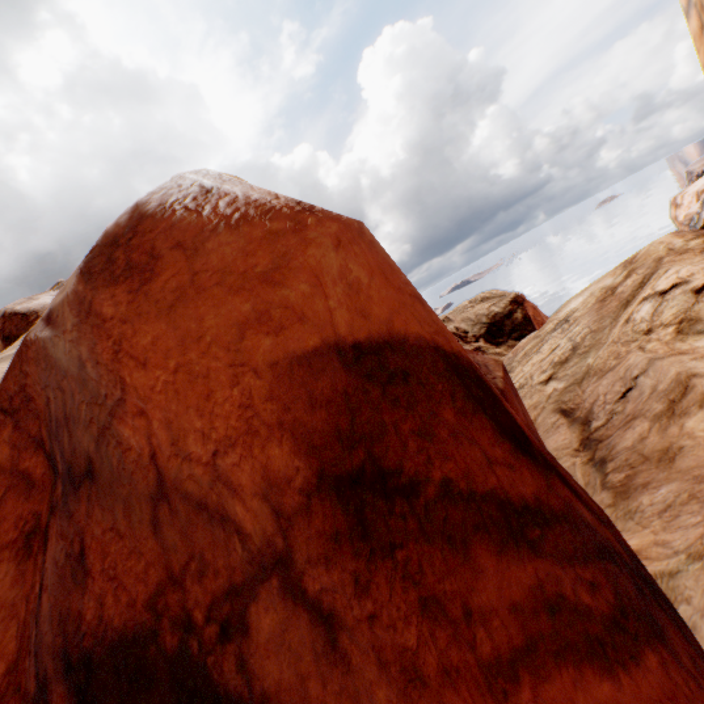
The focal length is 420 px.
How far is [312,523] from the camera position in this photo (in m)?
1.48

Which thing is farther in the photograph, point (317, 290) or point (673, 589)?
point (673, 589)

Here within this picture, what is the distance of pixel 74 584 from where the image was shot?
7.82ft

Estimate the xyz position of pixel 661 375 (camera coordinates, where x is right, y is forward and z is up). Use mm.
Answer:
(6494, 8937, -472)

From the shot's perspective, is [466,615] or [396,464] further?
[396,464]

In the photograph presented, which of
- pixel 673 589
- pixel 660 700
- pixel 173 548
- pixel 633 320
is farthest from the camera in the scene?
pixel 633 320

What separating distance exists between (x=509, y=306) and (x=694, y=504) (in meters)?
23.1

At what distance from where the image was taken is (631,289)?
13.6 m

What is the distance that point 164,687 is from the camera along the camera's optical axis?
1.85 m

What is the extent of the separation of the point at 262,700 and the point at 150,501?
0.99 meters

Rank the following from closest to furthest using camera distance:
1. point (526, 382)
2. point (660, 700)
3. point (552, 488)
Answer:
1. point (660, 700)
2. point (552, 488)
3. point (526, 382)

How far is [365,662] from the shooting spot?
130 centimetres

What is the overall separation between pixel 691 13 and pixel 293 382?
9.99m

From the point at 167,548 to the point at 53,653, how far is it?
1.24m

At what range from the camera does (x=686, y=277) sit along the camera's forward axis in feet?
38.4

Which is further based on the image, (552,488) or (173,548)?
(173,548)

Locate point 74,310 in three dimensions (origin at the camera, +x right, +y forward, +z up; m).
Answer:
(-1.59, 2.36, 0.25)

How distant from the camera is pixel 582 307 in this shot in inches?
631

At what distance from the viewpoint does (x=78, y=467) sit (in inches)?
97.1

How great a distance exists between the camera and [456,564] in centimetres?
137

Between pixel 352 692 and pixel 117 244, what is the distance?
235 cm

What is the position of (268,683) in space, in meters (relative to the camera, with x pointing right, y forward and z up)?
(-0.30, 1.52, -1.18)

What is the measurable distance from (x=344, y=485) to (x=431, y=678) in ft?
1.93
